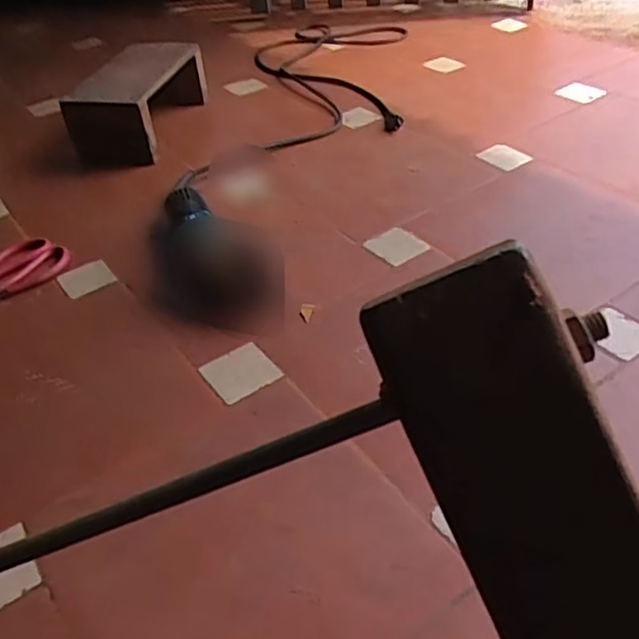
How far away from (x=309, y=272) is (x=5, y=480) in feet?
1.412

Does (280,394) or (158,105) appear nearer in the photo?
(280,394)

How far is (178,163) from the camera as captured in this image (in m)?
1.126

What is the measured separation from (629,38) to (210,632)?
1.453 m

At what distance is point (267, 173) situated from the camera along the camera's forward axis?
104.4 cm

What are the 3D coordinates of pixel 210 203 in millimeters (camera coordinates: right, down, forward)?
(-175, -186, 1031)

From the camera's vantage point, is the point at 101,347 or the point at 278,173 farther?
the point at 278,173

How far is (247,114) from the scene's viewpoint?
4.297 ft

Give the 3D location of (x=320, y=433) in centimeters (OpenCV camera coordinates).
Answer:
(0.0, 2.3, 13.0)

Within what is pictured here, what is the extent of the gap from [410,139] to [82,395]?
691 mm

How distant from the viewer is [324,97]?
125.4 centimetres

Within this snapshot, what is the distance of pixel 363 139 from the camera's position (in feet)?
3.705

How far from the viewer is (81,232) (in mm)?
995

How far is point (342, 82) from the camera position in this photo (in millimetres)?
1323

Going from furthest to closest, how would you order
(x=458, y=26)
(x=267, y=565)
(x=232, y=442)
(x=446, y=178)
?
1. (x=458, y=26)
2. (x=446, y=178)
3. (x=232, y=442)
4. (x=267, y=565)

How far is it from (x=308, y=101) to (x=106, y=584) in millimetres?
974

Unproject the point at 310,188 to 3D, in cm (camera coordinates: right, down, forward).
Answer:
(-1.5, -20.7, 101.6)

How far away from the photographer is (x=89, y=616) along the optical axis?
531 millimetres

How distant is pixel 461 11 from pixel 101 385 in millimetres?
1316

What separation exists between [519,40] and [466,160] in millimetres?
542

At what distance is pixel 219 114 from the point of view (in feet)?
4.363

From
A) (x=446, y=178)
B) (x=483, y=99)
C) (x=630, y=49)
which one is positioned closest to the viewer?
(x=446, y=178)

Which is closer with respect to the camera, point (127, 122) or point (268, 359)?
point (268, 359)
